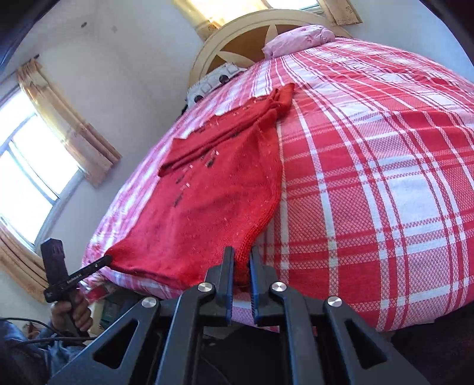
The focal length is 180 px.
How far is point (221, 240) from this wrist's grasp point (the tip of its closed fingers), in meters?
0.061

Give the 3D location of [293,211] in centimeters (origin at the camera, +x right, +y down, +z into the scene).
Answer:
(5.1, 0.7, 16.5)

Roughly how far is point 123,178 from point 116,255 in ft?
5.238

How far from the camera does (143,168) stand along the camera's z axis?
777 mm

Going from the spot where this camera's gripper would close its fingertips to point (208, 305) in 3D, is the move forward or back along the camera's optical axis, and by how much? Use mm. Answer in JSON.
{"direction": "back", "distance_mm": 60}

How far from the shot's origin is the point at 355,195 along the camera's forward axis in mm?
135

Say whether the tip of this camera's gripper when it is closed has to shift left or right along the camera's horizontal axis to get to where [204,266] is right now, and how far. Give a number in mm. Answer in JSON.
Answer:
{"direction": "left", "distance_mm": 36}

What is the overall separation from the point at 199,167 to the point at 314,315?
329 mm

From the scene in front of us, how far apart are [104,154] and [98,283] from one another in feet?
4.700

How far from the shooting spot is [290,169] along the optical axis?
195 mm

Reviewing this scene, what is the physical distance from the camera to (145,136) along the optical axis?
185.5 centimetres

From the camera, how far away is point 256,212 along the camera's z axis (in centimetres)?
17.6

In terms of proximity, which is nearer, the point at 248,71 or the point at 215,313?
the point at 215,313

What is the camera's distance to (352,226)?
12.5 cm

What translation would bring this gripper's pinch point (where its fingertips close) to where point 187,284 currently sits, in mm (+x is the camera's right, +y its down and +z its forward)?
(-53, 45, 38)

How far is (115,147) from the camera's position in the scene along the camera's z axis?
4.885 feet

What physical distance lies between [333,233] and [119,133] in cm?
211.1

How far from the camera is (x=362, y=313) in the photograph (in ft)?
0.281

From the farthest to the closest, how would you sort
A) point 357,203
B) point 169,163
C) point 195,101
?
1. point 195,101
2. point 169,163
3. point 357,203

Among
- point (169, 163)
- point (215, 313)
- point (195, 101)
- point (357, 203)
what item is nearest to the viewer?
point (215, 313)

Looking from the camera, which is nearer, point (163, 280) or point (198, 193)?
point (163, 280)

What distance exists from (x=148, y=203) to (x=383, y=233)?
0.456m

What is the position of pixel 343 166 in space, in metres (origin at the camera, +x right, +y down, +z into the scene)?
(0.104, -0.038, 0.157)

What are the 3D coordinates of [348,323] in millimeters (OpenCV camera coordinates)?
(44, 48, 51)

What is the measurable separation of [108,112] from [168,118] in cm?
88.8

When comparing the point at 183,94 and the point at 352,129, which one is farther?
the point at 183,94

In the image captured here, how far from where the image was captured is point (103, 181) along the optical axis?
1.384 m
